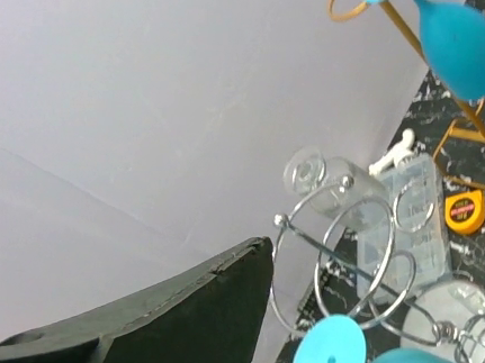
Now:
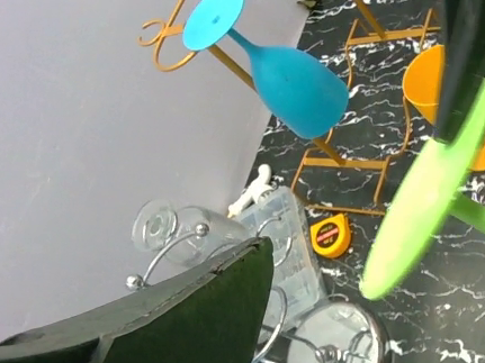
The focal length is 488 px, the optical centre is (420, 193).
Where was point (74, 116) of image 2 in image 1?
[250, 59]
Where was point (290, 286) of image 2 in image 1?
[417, 254]
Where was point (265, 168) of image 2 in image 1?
[409, 133]
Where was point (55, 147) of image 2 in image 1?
[230, 86]
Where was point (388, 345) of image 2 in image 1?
out of view
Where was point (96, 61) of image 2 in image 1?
[274, 10]
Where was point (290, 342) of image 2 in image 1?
[409, 309]
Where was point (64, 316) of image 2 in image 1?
[216, 241]
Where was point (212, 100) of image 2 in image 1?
[370, 60]
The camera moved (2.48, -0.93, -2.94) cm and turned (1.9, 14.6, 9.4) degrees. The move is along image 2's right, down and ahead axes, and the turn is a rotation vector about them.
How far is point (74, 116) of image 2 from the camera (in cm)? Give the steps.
Match in image 1: (250, 59)
Lens distortion: too large to triangulate
Depth by eye ~ 61.4 cm
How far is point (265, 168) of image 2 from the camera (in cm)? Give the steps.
Match in image 1: (409, 133)
Lens distortion: small
Corrected for the turn = (409, 133) rotated by (-1.9, -14.6, -9.4) degrees = (273, 160)
Parallax in x = 273 - 265 = 8 px, too small to triangulate
Depth by eye ~ 82.0 cm
